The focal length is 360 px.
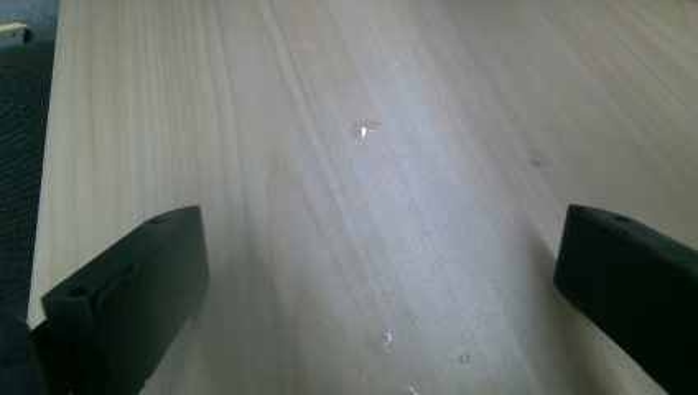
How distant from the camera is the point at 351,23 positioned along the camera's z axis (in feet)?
0.47

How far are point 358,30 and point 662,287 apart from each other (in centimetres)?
12.7

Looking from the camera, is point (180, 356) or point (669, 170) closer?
point (180, 356)

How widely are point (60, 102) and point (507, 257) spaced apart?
0.16 metres

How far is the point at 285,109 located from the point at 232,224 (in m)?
0.04

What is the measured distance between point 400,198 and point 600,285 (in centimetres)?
5.3

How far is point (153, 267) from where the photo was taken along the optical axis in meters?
0.06

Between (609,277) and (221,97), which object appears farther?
(221,97)

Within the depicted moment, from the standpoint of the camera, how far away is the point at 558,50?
0.14m

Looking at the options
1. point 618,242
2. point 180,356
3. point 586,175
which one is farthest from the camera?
point 586,175

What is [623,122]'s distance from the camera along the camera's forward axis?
4.73 inches

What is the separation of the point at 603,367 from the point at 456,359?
36 mm

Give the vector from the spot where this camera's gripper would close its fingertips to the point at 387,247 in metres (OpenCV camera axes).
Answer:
(0.002, 0.006, -0.011)

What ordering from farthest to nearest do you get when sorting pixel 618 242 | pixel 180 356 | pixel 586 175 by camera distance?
pixel 586 175 → pixel 180 356 → pixel 618 242

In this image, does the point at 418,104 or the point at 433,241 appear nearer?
the point at 433,241

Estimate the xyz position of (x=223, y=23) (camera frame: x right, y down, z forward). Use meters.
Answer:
(-0.051, -0.071, 0.145)

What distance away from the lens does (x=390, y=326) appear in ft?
0.30

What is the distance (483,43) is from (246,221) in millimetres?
112

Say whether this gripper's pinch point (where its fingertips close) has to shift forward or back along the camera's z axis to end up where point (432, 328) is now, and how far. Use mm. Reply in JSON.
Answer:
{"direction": "back", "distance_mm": 21}

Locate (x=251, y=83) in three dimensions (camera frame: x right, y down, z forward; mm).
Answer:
(-35, -42, 130)

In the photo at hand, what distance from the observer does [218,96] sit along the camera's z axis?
0.418ft

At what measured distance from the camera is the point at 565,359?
87mm

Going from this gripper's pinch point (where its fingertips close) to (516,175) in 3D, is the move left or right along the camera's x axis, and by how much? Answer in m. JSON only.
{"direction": "right", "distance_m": 0.044}

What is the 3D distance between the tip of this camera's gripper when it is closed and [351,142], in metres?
0.03

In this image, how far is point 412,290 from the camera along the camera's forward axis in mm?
95

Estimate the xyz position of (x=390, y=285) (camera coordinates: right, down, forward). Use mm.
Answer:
(12, 23, 96)

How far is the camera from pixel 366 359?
3.46 inches
